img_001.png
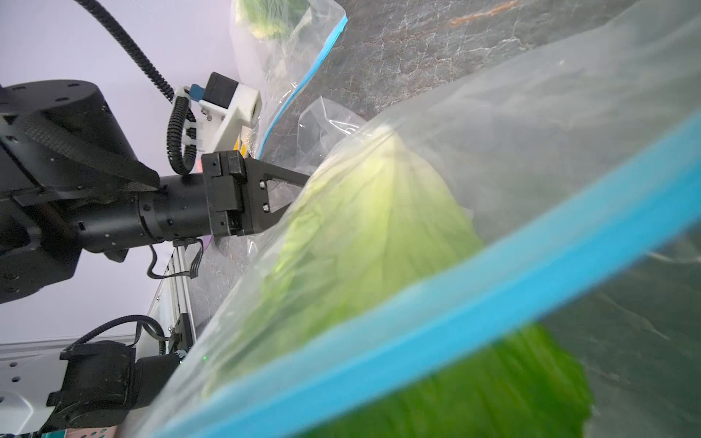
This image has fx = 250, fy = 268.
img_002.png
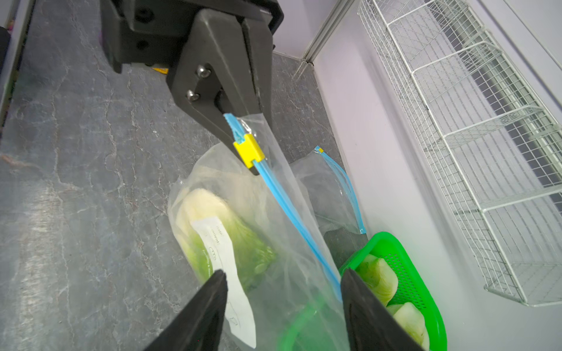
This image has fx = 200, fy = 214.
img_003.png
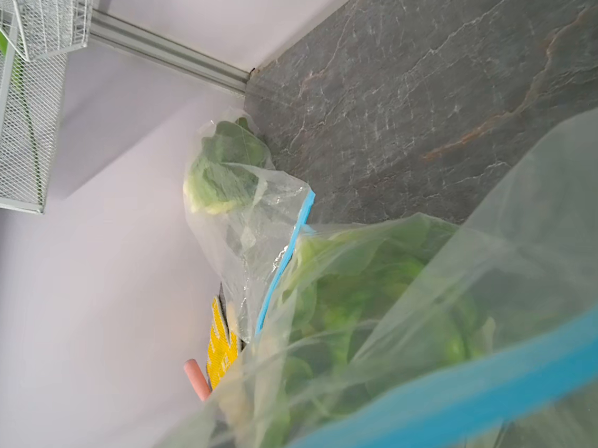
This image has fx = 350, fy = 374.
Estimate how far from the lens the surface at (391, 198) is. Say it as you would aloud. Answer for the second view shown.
Fifty-three centimetres.
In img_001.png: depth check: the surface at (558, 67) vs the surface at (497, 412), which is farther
The surface at (558, 67).
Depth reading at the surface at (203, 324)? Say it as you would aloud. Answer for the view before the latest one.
Seven centimetres.
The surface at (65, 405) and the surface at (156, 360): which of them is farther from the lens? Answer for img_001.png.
The surface at (156, 360).
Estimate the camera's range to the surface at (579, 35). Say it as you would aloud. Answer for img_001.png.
Fifteen centimetres.
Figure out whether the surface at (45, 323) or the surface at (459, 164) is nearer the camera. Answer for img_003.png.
The surface at (459, 164).
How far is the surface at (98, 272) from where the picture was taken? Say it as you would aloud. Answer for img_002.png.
Twenty-nine centimetres.
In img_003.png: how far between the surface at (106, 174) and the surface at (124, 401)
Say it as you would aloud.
Thirty-seven centimetres.
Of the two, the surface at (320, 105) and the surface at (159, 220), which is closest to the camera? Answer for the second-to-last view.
The surface at (159, 220).
